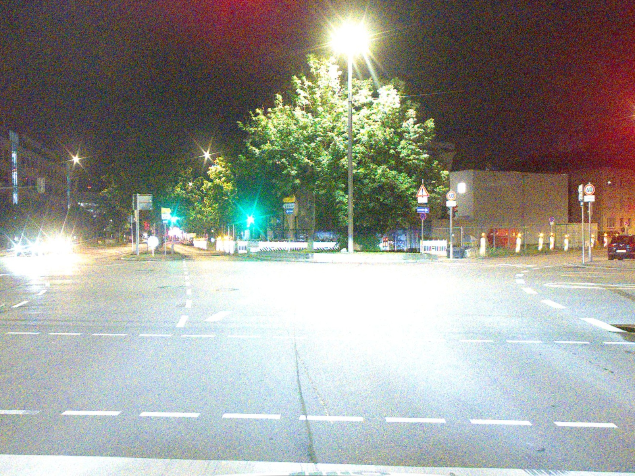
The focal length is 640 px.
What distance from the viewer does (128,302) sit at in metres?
14.6

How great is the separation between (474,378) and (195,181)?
2123 inches

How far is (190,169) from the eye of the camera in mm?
60986

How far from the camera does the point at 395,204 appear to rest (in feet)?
143

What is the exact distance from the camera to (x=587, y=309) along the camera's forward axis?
13.1 meters

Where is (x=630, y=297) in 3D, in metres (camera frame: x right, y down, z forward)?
(7.29, 1.33, 15.08)

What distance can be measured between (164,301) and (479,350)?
331 inches

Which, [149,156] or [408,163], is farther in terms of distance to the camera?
[149,156]

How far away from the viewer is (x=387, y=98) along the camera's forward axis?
42.2 m

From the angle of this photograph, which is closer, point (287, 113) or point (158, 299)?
point (158, 299)

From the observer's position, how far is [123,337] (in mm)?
9662

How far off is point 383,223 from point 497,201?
32.0 metres

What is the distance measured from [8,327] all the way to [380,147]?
34365 mm

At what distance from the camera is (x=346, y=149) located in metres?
41.3

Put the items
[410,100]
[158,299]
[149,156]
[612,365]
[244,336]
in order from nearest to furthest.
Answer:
1. [612,365]
2. [244,336]
3. [158,299]
4. [410,100]
5. [149,156]

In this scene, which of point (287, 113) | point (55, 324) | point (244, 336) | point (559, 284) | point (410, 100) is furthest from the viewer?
point (410, 100)

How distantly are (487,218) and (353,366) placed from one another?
230ft

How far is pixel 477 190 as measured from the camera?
242 feet

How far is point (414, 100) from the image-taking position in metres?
46.7

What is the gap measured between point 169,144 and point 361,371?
5312 cm

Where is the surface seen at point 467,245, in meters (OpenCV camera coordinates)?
(11.87, 0.59, 51.06)

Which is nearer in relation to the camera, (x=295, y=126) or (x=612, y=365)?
(x=612, y=365)

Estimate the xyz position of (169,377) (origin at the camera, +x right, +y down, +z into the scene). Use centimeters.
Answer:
(-161, 145, 695)
